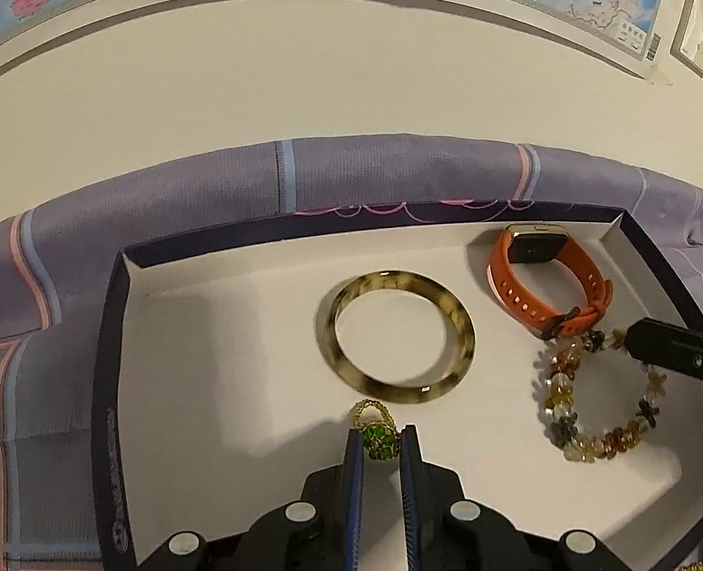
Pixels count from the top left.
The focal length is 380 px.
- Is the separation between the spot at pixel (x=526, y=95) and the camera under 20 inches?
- yes
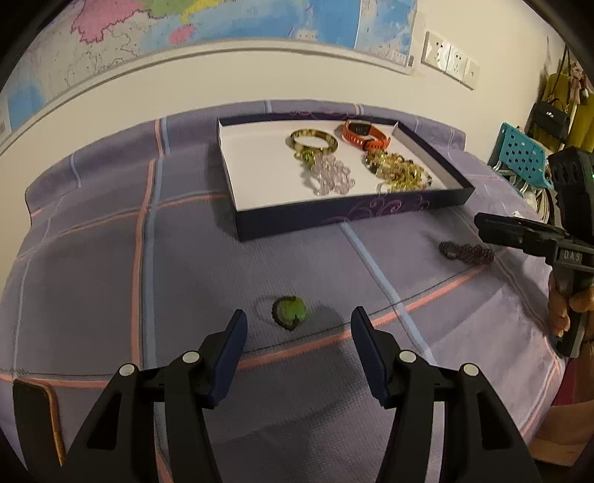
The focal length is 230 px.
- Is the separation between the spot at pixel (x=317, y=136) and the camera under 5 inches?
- no
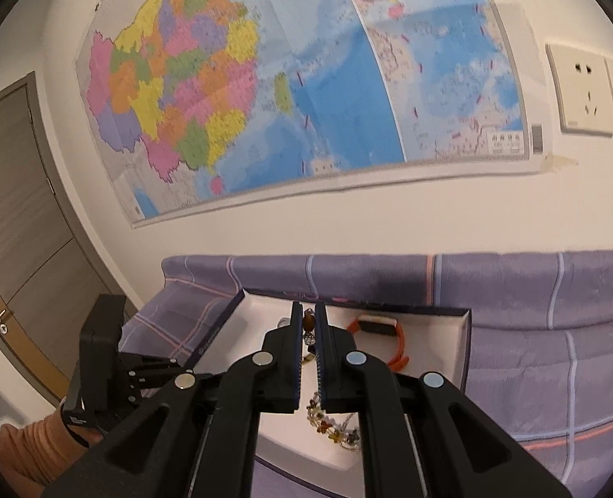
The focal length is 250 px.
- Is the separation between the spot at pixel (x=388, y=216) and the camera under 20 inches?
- yes
